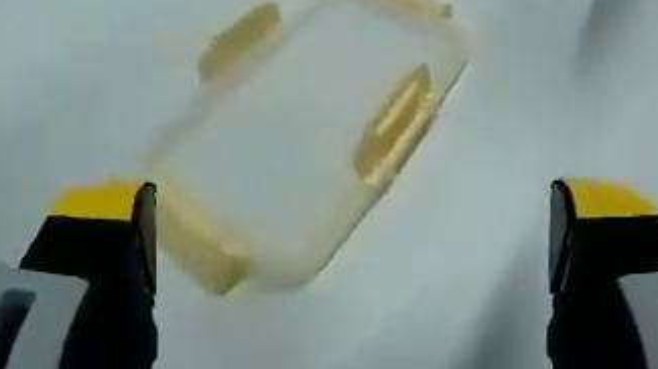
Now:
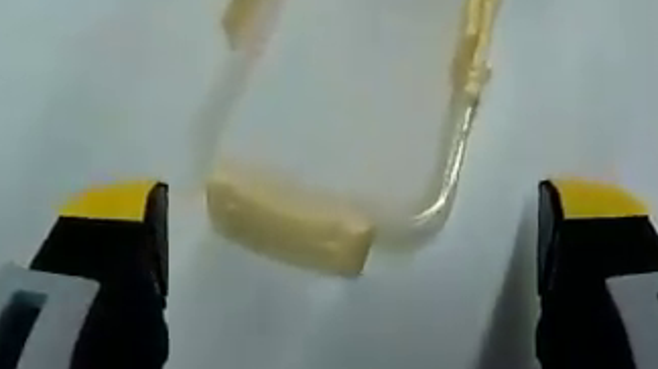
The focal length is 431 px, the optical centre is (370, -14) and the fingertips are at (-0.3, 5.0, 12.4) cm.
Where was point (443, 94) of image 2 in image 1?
[347, 176]
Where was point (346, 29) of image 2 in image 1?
[298, 100]
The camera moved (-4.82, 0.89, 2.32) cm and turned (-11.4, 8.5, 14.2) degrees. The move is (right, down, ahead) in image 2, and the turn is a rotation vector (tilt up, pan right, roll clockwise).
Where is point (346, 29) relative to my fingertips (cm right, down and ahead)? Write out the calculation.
Match in image 1: (298, 100)
Lens distortion: small
Without the rotation = (298, 100) rotated by (11.4, -8.5, -14.2) degrees = (254, 36)
Shift in x = 254 - 346 = -92 px
Pixels from centre = 254 - 370 = -116 px
Depth = (focal length * move right - pixels from centre * move ahead) / shift = (431 * (-4.82) - (-116) * 2.32) / (-92) = (-2077.42 - (-269.12)) / (-92) = -1808.3 / (-92) = 19.7 cm
Right of the camera = (x - centre x) * depth / focal length = (346 - 370) * 19.7 / 431 = -1.1 cm
Down from the camera = (y - centre y) * depth / focal length = (29 - (-14)) * 19.7 / 431 = 2.0 cm
From the fingertips = (right, down, depth) - fingertips = (-1.1, 2.0, 19.7) - (-0.3, 5.0, 12.4) = (-0.8, -3.0, 7.3) cm
Between the fingers? no
